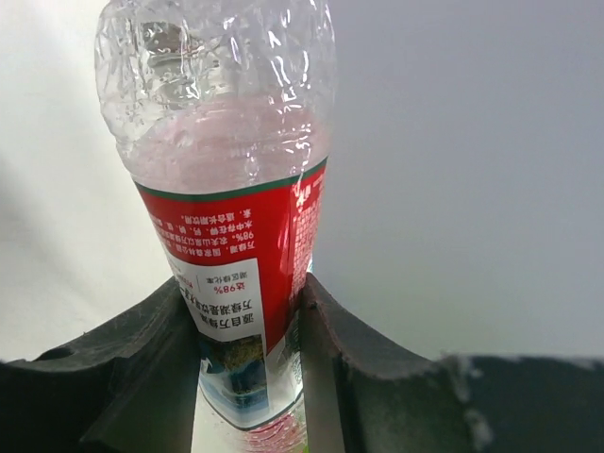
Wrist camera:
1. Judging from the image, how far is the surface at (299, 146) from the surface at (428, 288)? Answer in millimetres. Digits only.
536
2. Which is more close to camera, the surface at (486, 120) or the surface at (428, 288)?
surface at (486, 120)
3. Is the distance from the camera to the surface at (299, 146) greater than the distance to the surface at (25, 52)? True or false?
False
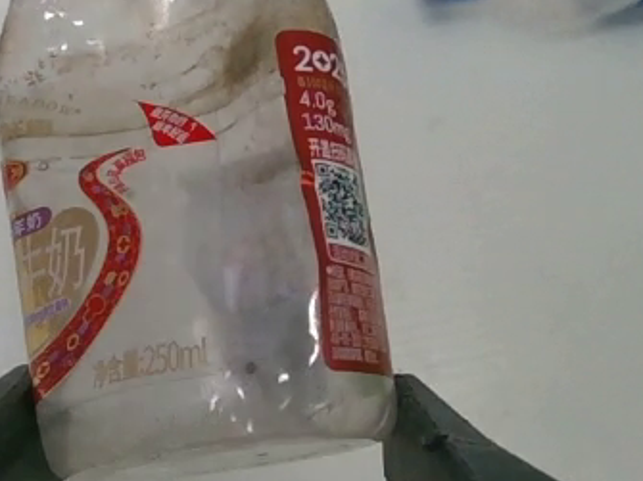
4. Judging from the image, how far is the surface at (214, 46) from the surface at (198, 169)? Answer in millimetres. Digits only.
20
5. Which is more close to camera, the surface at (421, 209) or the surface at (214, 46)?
surface at (214, 46)
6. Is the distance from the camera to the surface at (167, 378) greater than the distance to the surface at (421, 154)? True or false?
False
